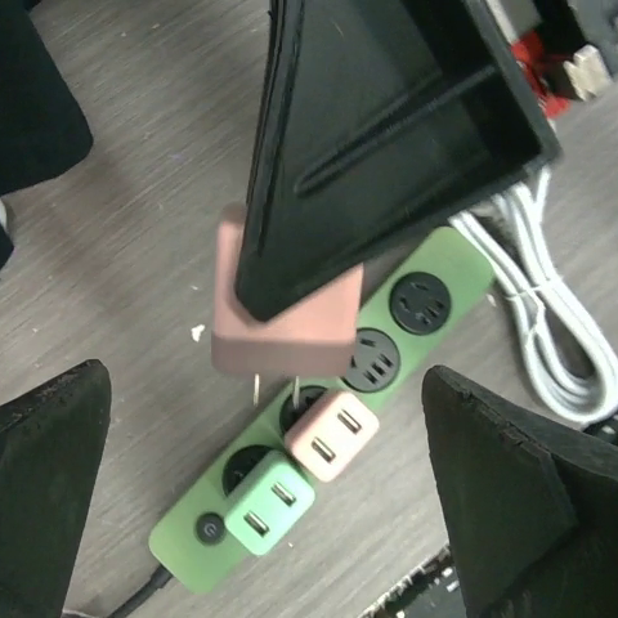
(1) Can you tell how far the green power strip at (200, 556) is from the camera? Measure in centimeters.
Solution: Depth: 29.3 centimeters.
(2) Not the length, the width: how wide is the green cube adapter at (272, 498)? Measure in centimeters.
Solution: Roughly 4.1 centimeters.
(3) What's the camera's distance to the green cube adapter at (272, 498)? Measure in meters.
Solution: 0.252 meters.
